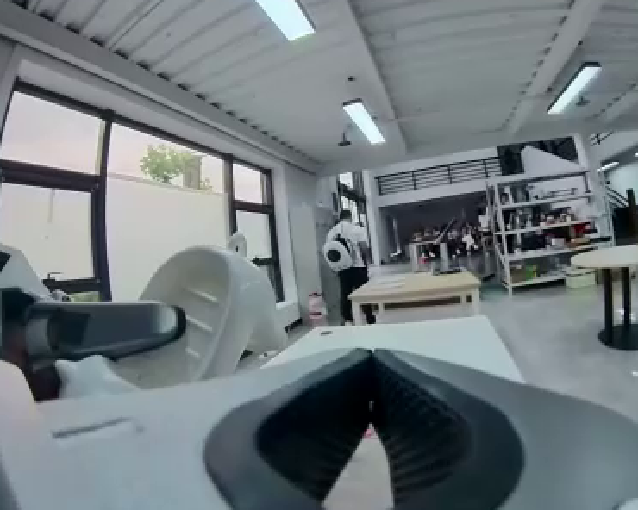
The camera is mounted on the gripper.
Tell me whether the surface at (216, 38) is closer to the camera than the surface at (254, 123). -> yep
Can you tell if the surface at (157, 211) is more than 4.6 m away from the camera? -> nope
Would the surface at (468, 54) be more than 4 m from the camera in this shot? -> nope
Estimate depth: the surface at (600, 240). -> 2.51 m
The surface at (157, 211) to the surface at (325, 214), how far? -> 2.41 m
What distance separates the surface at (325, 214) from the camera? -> 4.17 m
